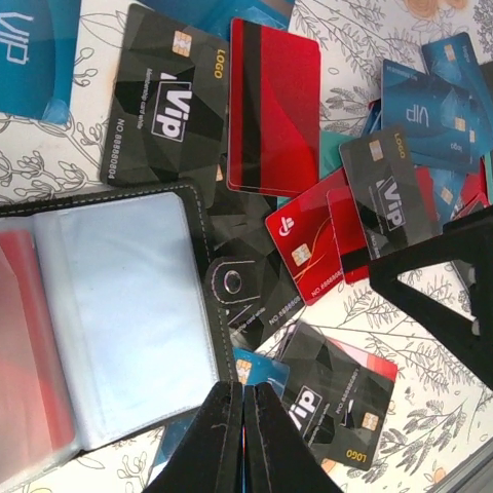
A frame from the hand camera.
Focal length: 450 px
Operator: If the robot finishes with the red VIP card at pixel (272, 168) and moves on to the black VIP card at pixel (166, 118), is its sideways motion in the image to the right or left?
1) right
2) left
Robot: 2
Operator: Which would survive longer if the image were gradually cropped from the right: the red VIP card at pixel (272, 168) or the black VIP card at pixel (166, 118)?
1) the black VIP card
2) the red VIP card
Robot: 1
